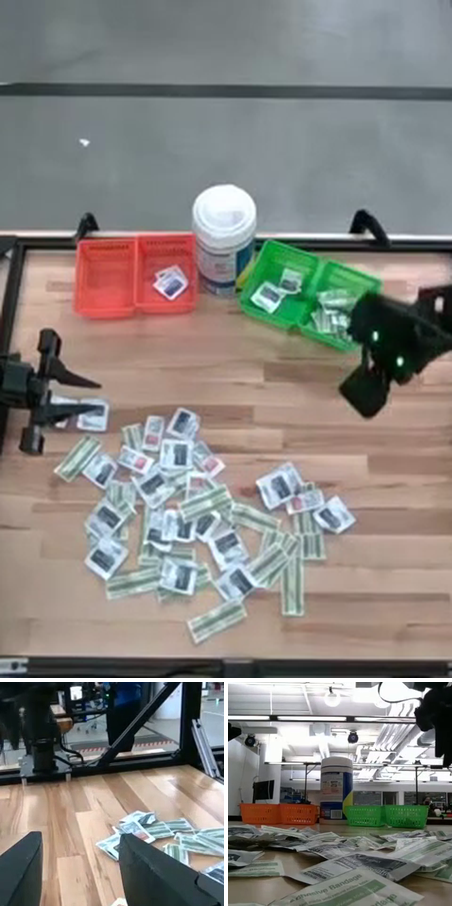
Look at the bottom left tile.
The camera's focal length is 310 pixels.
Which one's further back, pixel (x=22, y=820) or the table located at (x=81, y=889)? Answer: Pixel (x=22, y=820).
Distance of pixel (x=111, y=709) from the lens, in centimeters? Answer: Roughly 207.0 cm.
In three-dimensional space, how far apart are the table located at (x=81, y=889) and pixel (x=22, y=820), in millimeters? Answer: Roughly 230 mm.
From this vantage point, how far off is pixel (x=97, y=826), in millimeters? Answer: Roughly 523 mm.
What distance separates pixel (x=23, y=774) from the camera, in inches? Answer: Roughly 29.0 in.
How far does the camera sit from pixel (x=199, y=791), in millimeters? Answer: Roughly 659 mm.
